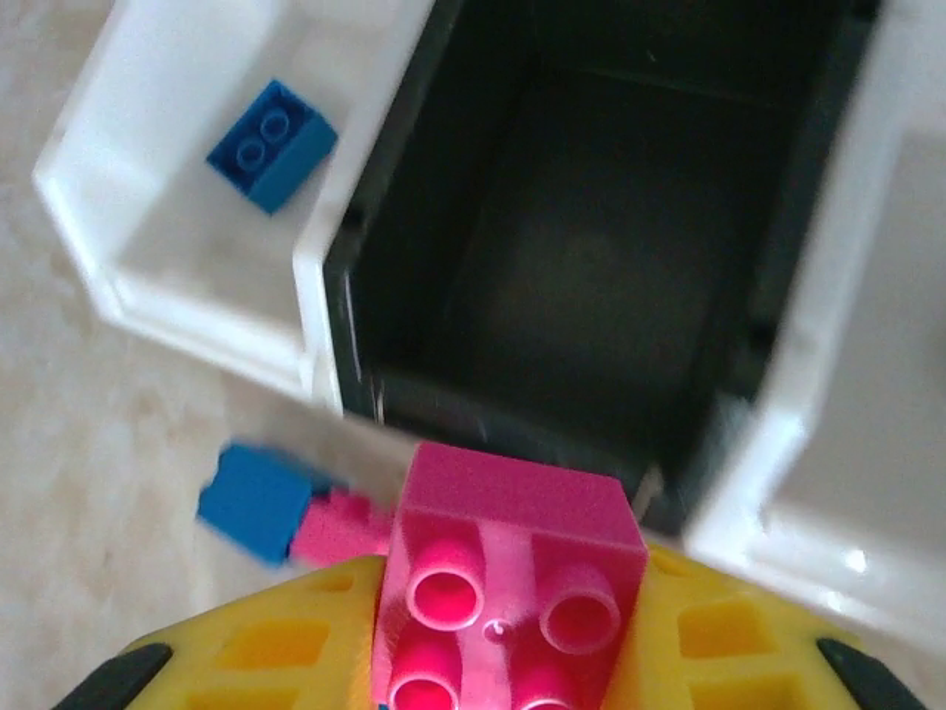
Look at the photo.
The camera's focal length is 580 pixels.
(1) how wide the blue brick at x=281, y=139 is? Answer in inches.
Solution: 1.8 in.
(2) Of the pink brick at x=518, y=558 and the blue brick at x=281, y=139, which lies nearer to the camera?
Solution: The pink brick.
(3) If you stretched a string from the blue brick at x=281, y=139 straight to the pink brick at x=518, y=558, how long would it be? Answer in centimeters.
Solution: 22.9 cm.
